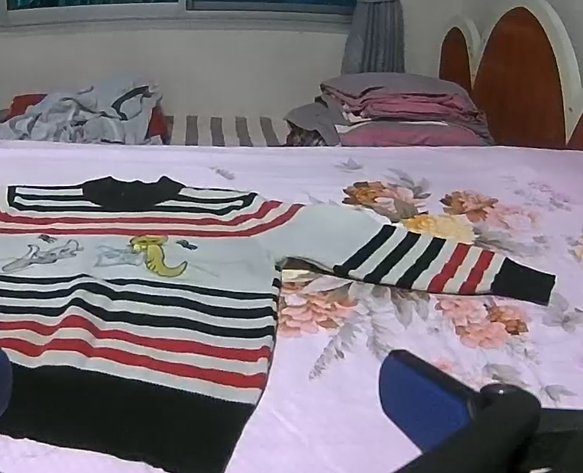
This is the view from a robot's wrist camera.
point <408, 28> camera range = 238 centimetres
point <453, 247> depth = 75 centimetres
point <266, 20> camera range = 231 centimetres
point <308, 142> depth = 184 centimetres
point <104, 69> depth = 227 centimetres
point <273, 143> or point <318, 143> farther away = point <273, 143>
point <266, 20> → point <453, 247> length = 185 centimetres
